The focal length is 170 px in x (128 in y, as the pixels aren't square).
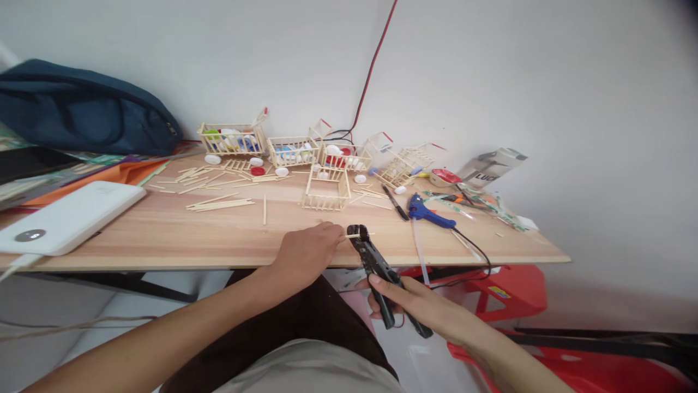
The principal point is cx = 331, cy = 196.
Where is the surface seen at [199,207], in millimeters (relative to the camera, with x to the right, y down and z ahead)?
(-239, 26, 313)

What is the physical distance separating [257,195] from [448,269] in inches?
22.73

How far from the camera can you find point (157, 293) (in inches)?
20.54

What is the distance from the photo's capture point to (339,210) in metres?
0.38

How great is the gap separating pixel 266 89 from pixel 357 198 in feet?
4.60

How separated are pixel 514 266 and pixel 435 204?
1.997 ft

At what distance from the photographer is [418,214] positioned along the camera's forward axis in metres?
0.41

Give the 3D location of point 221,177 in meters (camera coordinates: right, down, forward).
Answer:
(-0.248, -0.057, 0.388)

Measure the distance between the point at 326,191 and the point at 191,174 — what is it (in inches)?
11.87

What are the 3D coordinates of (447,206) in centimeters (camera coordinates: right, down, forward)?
(32.0, 3.7, 47.6)

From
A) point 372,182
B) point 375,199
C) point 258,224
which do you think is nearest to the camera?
point 258,224

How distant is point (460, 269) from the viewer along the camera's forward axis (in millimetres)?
480

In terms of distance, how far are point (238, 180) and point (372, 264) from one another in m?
0.35

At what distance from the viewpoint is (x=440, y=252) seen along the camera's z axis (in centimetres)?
34.3

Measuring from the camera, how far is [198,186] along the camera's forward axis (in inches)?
14.02

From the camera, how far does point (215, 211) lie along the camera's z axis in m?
0.32

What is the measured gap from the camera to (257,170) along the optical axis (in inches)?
16.55

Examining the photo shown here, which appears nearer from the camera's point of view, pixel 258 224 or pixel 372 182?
pixel 258 224

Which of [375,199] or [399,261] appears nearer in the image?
[399,261]

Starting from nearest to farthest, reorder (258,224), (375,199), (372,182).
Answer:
(258,224) < (375,199) < (372,182)

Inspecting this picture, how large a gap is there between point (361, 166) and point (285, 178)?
0.658 feet

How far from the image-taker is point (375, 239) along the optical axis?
0.34 m
